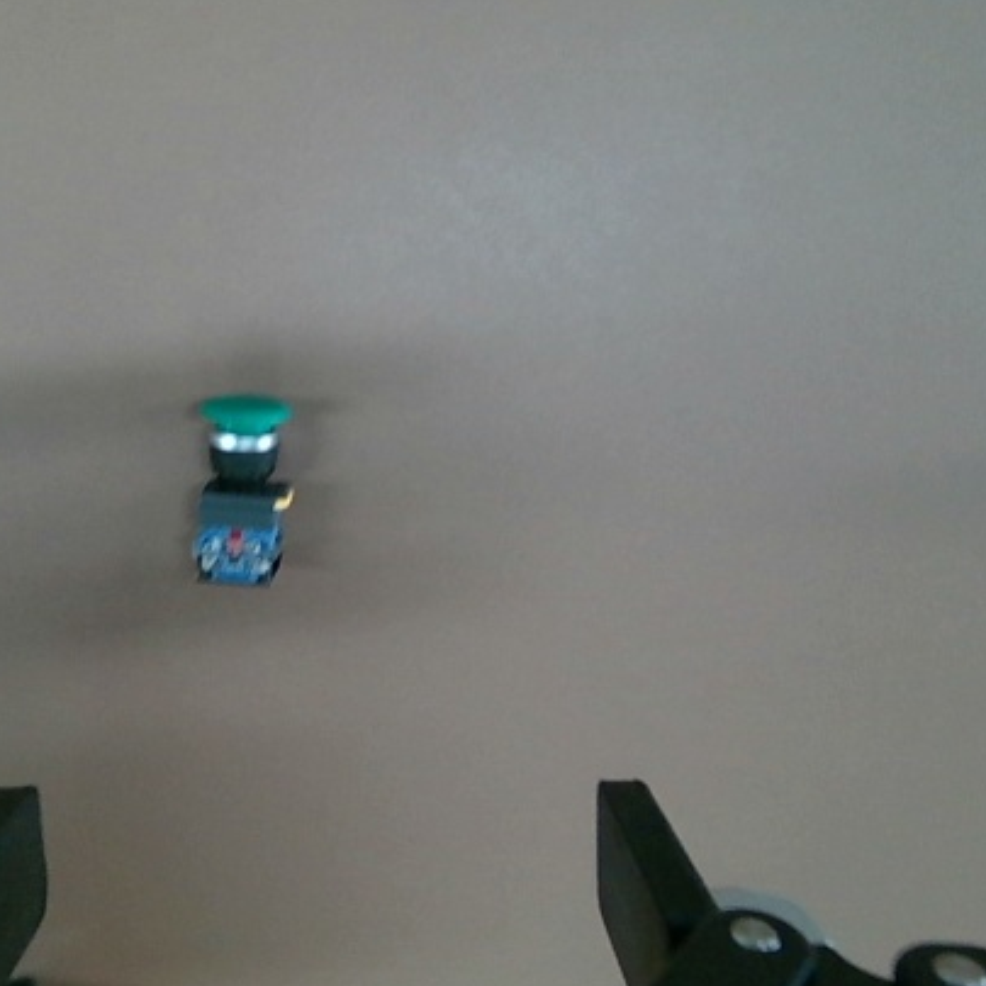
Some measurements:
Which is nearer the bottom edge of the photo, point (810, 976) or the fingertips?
point (810, 976)
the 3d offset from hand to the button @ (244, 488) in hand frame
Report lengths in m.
left 0.046 metres; up 0.018 metres; forward 0.247 metres
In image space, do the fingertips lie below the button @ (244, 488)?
yes
